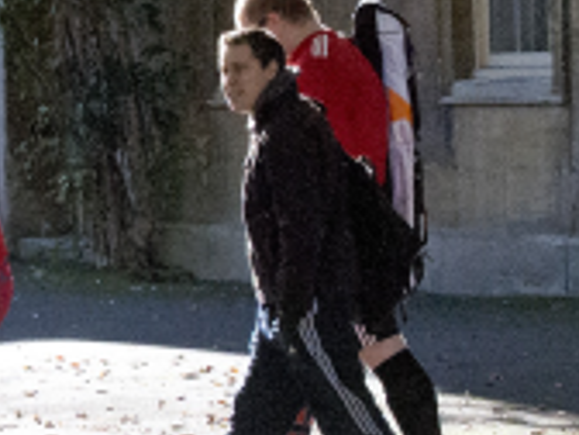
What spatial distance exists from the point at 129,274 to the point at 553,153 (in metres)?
3.09

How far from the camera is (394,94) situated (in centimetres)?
1024

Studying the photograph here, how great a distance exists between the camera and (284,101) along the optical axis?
8537 millimetres

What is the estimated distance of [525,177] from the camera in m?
18.7

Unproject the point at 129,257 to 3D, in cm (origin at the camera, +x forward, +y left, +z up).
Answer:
(2056, 96, -24)

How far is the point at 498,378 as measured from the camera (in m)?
13.9

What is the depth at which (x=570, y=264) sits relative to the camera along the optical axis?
1834cm

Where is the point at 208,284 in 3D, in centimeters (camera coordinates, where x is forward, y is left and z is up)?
(1983, 47, -39)

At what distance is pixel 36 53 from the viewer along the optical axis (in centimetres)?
2087

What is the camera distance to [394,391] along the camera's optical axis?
368 inches

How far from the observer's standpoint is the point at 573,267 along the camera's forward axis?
18311mm

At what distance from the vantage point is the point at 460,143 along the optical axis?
19.1 m

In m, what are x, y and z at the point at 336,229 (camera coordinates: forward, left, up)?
(8.60, -0.12, -0.03)
